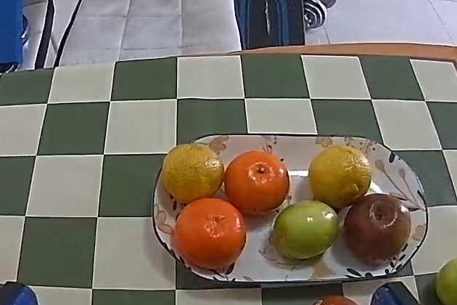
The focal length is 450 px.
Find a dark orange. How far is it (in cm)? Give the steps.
Position in the image: (207, 229)
Edges: (175, 226), (245, 240)
Size in pixels = √((245 − 175)² + (240 − 226)²) = 71 px
Actual size ≈ 6.1 cm
Distance from the camera = focal length × actual size / size in pixels = 450 × 6.1 / 71 = 38.7 cm
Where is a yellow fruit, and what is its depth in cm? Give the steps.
Position in the image: (341, 169)
Edges: (324, 150), (355, 202)
Size in pixels = √((355 − 324)² + (202 − 150)²) = 61 px
Actual size ≈ 5.6 cm
Distance from the camera = focal length × actual size / size in pixels = 450 × 5.6 / 61 = 41.3 cm
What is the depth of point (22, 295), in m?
0.106
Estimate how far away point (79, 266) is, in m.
0.406
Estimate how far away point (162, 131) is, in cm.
48.8
